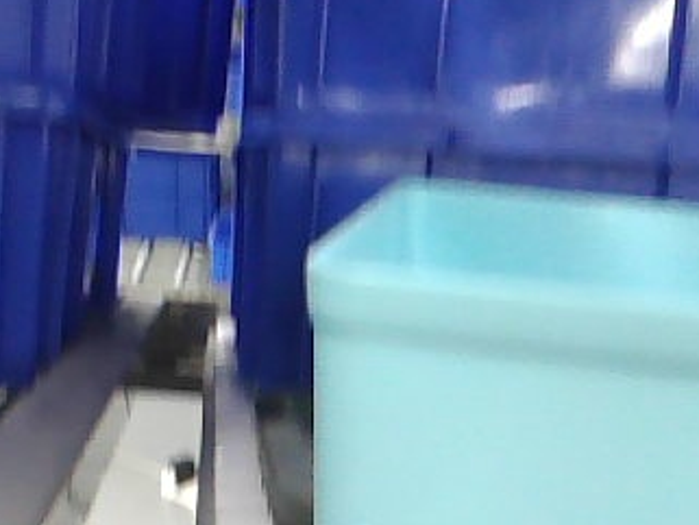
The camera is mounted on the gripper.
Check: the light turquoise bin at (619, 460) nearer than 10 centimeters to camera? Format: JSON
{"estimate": false}

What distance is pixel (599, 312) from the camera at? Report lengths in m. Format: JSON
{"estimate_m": 0.263}

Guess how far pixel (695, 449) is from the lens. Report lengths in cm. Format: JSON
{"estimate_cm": 27.1}

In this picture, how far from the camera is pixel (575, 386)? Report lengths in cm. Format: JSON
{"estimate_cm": 26.8}

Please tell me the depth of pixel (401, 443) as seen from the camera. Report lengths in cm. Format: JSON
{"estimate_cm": 27.3}

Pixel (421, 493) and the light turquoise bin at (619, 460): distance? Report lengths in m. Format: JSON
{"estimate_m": 0.049}

